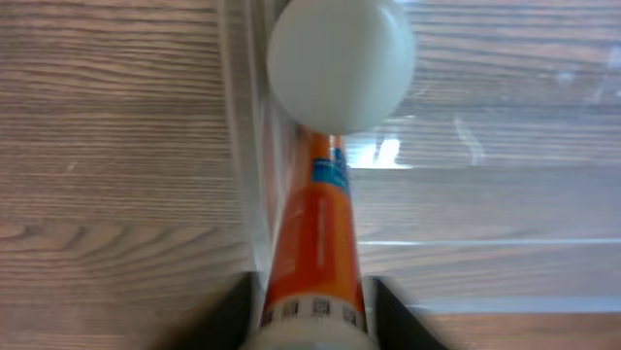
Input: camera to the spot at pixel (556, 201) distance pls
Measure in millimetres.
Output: 216 mm
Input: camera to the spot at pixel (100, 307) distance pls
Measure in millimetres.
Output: 263 mm
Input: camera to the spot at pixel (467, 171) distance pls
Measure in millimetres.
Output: 204 mm
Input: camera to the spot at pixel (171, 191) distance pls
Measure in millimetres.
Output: 209 mm
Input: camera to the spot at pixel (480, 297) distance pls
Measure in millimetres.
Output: 261 mm
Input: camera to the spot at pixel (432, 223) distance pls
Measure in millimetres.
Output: 223 mm
